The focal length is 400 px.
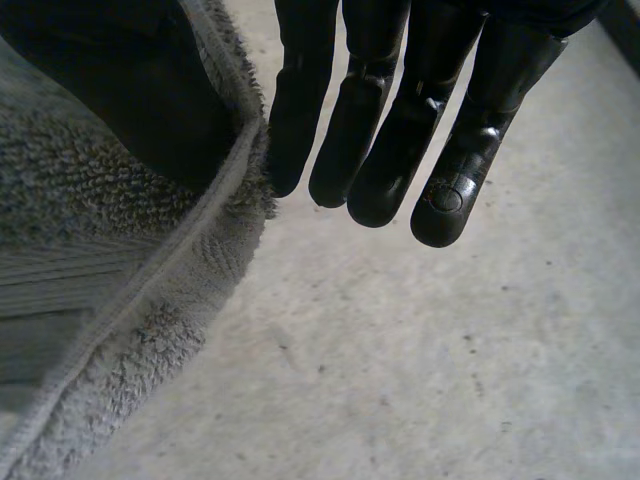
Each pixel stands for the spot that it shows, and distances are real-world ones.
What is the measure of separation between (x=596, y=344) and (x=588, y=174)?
38.7 centimetres

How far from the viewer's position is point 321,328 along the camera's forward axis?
58.3 cm

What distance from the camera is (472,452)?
60.5 centimetres

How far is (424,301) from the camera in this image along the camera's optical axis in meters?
0.654

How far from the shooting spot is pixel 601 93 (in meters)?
1.005

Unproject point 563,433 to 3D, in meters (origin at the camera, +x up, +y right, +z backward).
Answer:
(-0.338, 0.424, -0.669)

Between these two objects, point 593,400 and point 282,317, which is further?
point 593,400

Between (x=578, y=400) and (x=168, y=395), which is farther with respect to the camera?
(x=578, y=400)

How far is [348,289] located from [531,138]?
0.574 metres

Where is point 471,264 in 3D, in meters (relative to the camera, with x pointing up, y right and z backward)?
(-0.050, 0.279, -0.709)

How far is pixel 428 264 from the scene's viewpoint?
67.8 centimetres

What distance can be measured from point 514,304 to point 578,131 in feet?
1.656

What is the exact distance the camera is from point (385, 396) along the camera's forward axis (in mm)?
585

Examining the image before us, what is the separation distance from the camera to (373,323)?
61.2 centimetres

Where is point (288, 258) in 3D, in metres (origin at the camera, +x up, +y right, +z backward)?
(-0.033, -0.042, -0.597)

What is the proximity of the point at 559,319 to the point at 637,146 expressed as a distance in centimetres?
58.4

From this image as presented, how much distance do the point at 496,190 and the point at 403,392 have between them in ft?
1.445

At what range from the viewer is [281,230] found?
1.989ft

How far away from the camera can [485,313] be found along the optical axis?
68.7 centimetres

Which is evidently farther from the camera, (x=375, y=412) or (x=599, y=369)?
(x=599, y=369)

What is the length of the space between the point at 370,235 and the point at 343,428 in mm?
296
